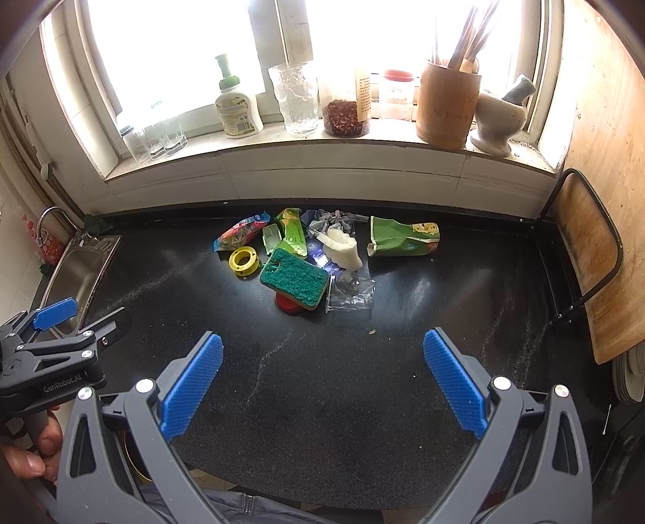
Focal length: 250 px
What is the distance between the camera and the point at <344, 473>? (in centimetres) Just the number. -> 24.7
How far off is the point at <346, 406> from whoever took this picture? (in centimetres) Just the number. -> 30.3
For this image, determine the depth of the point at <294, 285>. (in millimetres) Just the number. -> 365
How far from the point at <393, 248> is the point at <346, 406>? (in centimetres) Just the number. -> 25.7
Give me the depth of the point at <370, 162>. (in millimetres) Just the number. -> 392
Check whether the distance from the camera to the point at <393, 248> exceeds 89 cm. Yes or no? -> No.
